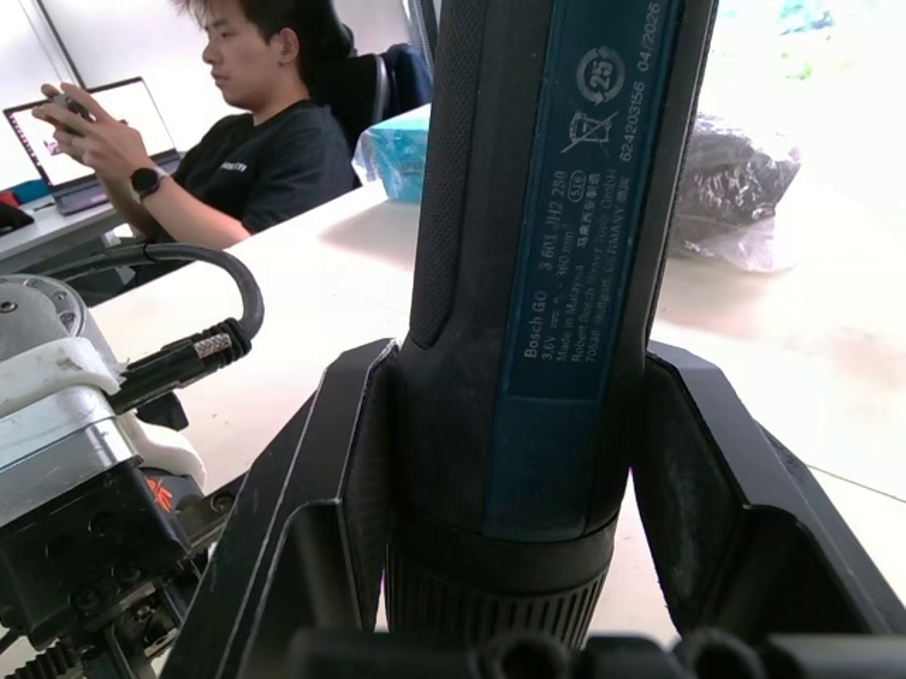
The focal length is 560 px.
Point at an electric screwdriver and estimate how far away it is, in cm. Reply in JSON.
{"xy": [564, 98], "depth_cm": 6.1}
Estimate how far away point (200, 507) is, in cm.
15.6
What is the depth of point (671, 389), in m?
0.071
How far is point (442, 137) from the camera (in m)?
0.067
